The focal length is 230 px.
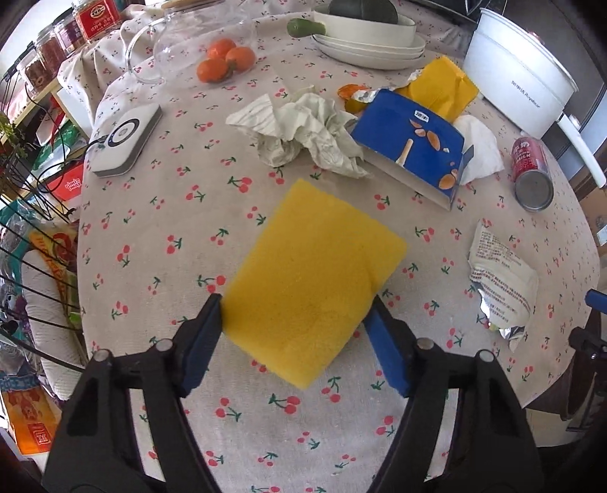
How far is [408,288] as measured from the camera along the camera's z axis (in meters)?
0.14

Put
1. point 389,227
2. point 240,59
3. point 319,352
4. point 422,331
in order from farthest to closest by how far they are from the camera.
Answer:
point 240,59
point 389,227
point 422,331
point 319,352

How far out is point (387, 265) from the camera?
0.10 metres

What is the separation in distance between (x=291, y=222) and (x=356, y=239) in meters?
0.03

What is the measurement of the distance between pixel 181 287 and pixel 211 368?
0.05m

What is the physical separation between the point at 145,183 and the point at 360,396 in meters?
0.22

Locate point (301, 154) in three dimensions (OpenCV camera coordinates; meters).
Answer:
(0.006, -0.066, 0.175)

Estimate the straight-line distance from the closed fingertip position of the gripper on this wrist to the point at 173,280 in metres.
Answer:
0.08

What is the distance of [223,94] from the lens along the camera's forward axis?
21.4cm

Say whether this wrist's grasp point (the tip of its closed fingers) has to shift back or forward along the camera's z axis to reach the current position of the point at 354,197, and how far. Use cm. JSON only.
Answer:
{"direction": "forward", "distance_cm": 3.1}

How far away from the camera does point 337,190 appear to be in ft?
0.54

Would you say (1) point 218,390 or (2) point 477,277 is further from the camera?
(2) point 477,277

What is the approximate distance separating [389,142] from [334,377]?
6.42 inches

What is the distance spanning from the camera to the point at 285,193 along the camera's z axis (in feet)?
0.53

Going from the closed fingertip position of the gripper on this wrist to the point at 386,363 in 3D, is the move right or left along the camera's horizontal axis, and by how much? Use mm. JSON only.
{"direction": "right", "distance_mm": 36}

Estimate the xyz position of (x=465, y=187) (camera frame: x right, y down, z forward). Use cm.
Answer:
(16.0, -4.8, 17.1)

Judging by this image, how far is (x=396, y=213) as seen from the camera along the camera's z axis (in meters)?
0.16

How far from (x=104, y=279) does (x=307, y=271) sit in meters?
0.15

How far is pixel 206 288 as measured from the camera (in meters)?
0.14

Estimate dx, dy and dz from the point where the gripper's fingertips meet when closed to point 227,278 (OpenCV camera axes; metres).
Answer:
(-0.040, -0.011, 0.007)

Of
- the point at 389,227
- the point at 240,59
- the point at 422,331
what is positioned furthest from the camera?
the point at 240,59

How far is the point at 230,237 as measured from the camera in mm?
148

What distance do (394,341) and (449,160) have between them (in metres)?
0.15

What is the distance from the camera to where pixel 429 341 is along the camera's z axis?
0.07 meters

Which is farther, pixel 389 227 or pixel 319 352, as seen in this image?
pixel 389 227

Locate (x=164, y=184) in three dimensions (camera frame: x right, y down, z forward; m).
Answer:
(-0.104, -0.045, 0.165)

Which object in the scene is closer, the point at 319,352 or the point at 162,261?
the point at 319,352
